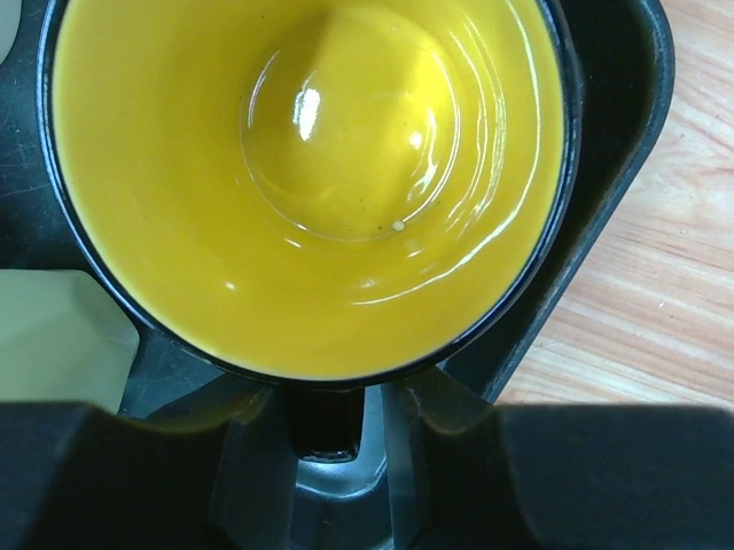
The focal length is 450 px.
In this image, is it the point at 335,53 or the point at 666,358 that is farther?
the point at 666,358

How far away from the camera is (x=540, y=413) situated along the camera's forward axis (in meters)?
0.033

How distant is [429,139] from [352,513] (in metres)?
0.168

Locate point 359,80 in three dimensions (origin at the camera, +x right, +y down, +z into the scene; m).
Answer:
(-0.001, -0.059, 0.136)

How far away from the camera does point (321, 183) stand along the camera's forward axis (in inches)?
5.40

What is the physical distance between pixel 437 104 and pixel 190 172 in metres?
0.072

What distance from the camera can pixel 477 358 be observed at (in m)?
0.164

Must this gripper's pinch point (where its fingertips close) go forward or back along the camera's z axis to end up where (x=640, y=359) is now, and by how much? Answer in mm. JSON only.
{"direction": "forward", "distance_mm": 25}

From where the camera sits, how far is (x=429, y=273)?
10.6 cm

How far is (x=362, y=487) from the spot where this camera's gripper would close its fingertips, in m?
0.098

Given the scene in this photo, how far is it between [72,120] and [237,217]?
4.6 centimetres

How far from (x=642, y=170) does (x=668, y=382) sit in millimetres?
88

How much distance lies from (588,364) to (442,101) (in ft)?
0.392

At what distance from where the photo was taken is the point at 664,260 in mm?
160

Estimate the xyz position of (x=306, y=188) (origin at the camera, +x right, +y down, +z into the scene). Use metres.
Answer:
(-0.017, -0.026, 0.136)

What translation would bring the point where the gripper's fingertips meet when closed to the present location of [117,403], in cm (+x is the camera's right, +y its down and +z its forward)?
(-8.4, 2.9, 1.3)

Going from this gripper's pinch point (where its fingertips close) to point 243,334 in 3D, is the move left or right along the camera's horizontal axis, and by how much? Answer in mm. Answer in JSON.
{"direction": "left", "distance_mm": 18}

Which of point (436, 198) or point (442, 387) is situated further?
point (436, 198)

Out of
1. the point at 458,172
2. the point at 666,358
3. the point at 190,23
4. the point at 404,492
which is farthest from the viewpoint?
the point at 666,358

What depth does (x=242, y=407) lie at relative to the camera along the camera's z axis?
0.252 ft

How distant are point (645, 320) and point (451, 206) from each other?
0.337 feet

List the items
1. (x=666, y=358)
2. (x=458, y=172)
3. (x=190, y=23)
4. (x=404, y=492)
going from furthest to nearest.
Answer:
(x=666, y=358) > (x=458, y=172) > (x=190, y=23) > (x=404, y=492)

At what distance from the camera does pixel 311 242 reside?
5.16 inches

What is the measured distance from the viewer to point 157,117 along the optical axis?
96 millimetres

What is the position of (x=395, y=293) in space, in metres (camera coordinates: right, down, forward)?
(0.007, 0.005, 0.105)

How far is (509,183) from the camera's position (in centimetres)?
9.9
